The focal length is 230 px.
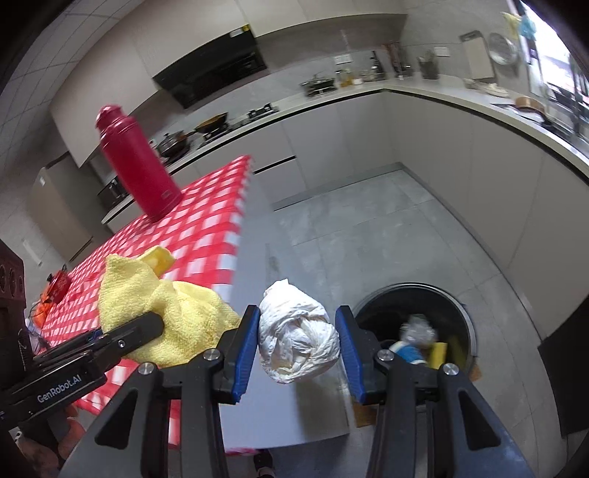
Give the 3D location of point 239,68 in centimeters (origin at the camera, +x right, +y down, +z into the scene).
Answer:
(-50.9, -165.5, 147.3)

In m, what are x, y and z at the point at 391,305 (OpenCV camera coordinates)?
(0.190, 0.102, 0.412)

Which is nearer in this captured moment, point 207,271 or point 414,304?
point 207,271

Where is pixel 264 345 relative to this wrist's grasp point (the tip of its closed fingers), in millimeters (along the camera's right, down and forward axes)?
(-16, 8, -26)

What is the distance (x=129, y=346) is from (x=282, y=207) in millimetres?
1980

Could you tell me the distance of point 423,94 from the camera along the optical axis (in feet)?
3.008

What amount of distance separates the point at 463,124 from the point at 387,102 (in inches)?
33.19

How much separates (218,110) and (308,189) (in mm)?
1209

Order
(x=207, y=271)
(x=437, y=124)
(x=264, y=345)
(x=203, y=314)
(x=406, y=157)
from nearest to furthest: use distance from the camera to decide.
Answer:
(x=264, y=345) → (x=203, y=314) → (x=207, y=271) → (x=437, y=124) → (x=406, y=157)

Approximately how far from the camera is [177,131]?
6.051ft

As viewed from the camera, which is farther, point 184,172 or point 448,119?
point 184,172

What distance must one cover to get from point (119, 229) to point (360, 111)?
2.600 m

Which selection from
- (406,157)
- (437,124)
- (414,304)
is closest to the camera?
(414,304)

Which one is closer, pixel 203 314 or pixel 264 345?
pixel 264 345

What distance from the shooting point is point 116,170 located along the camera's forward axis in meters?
0.432

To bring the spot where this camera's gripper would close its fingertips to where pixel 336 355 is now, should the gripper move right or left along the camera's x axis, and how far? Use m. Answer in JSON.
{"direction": "right", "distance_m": 0.018}

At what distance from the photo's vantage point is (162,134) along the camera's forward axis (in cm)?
182.1

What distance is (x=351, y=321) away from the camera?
101 mm

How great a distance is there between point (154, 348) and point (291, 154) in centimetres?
178.0

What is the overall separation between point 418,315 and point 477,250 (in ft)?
3.401

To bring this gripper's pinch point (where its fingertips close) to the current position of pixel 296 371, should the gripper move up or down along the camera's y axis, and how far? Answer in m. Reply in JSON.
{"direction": "down", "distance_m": 0.021}

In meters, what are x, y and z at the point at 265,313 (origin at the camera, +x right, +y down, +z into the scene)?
(-0.015, 0.030, 0.110)

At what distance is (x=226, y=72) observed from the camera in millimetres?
1479

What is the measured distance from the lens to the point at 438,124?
37.42 inches

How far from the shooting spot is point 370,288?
1170 mm

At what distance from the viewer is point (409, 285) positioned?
382mm

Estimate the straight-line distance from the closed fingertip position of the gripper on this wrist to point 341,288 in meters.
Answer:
1.152
